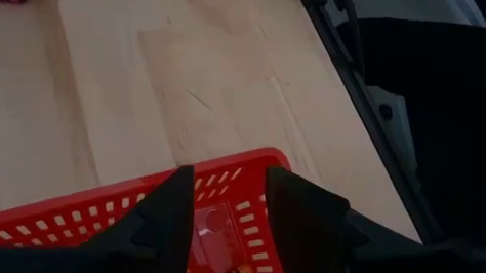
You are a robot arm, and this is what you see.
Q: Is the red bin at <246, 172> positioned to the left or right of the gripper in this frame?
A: Right
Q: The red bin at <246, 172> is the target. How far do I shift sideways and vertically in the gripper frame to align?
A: Right by 0.4 inches / down by 1.1 inches
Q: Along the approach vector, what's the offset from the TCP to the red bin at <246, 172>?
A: About 2.3 inches
